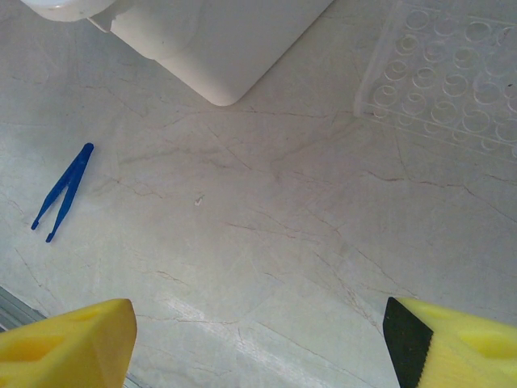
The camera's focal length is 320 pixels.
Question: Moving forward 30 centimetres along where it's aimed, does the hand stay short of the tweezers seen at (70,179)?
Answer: No.

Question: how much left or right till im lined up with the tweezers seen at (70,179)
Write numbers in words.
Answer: Nineteen centimetres to the left.

